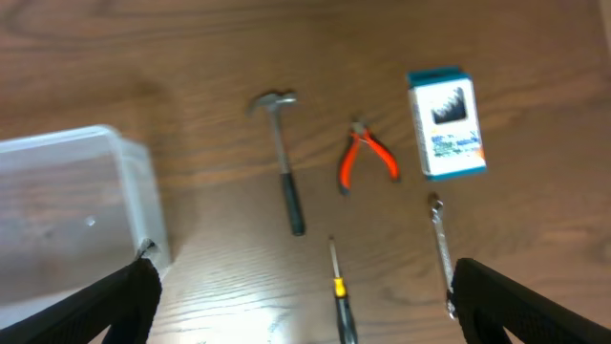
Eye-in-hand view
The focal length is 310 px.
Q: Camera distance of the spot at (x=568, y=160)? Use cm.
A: 44.0 centimetres.
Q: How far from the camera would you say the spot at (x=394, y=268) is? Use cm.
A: 41.7 centimetres.
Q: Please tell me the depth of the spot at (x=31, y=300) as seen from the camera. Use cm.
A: 37.6 centimetres.
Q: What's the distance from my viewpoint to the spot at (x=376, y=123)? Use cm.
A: 41.5 centimetres.
